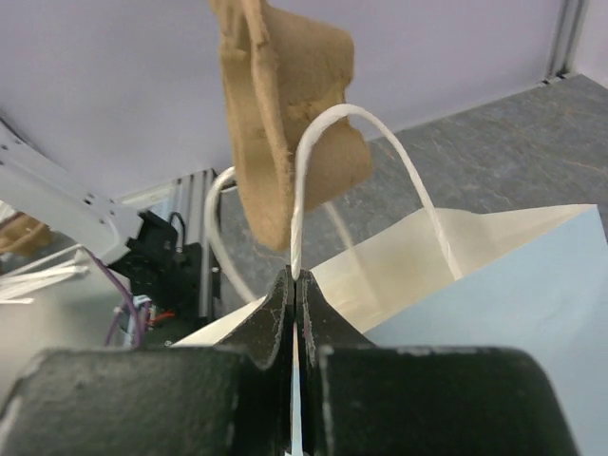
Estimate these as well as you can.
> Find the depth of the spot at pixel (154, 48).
61.0 cm
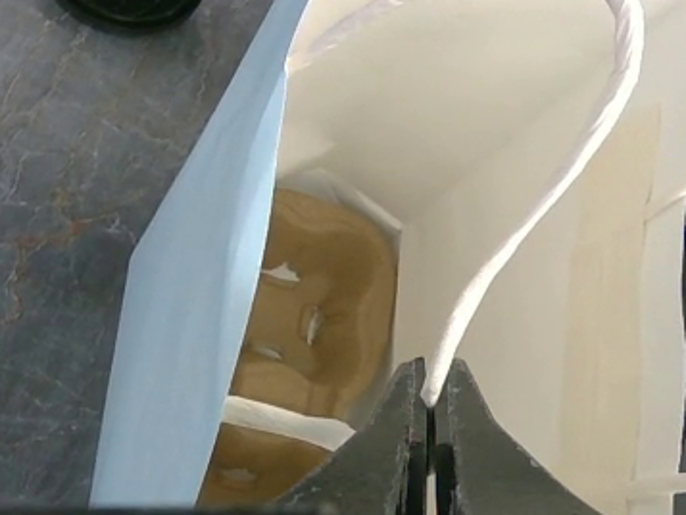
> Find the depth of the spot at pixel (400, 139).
31.3 cm
